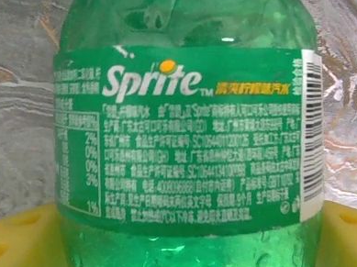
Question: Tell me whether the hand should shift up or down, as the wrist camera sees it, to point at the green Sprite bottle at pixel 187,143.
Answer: Up

